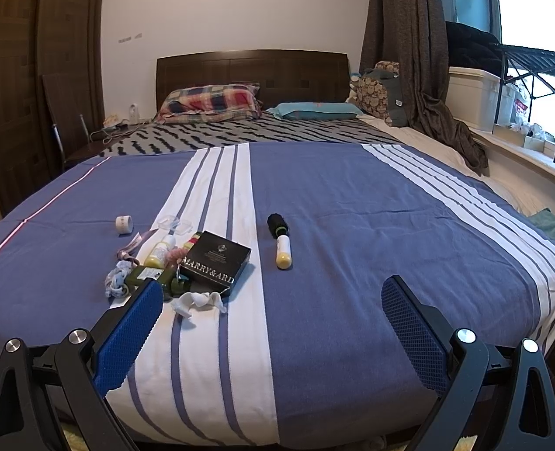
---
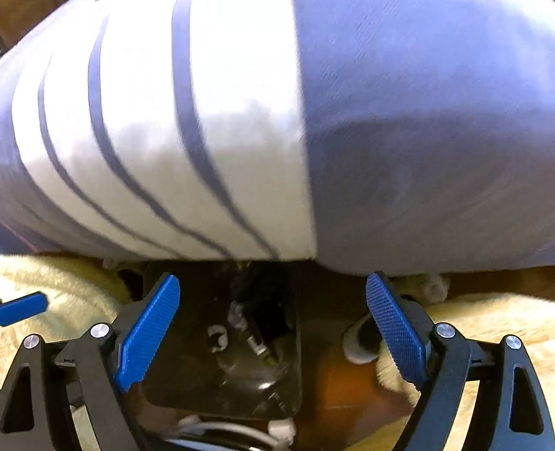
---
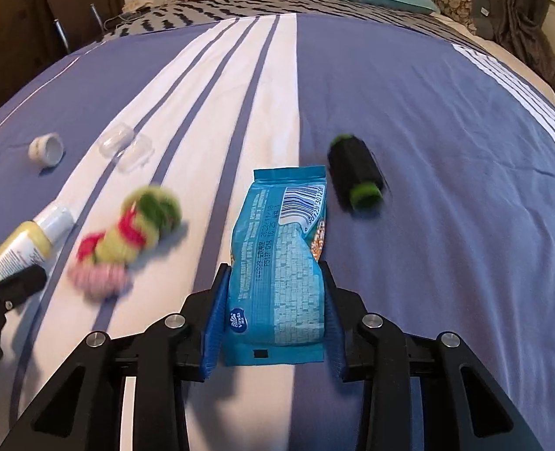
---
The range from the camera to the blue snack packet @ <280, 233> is 10.9 centimeters.
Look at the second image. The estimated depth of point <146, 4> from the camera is 9.0 centimeters.
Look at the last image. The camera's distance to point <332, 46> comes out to 34.7 centimeters.
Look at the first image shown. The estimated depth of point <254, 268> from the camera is 36.0 centimeters.
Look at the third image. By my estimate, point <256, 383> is 9.6 centimeters from the camera.
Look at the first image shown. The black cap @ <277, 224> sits 42.8 centimeters from the camera.
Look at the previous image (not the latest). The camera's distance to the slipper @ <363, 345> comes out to 42.7 centimeters.
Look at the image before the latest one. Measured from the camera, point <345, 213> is 14.5 centimeters away.
